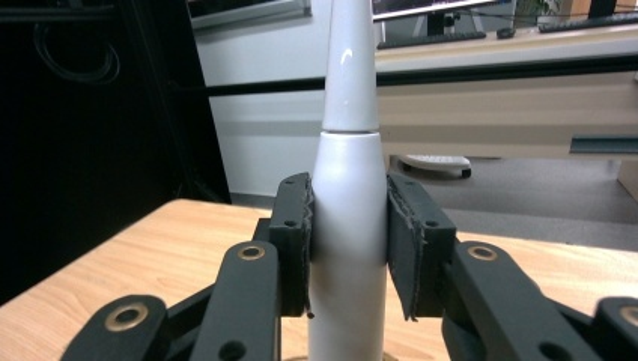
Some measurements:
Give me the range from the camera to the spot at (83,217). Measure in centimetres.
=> 124.0 centimetres.
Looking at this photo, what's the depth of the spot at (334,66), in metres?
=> 0.091 metres.
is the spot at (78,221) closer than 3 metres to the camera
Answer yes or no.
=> Yes.
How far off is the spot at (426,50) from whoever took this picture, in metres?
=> 1.216 metres.
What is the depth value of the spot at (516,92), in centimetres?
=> 108.4 centimetres.
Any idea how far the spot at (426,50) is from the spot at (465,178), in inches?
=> 29.3 inches.
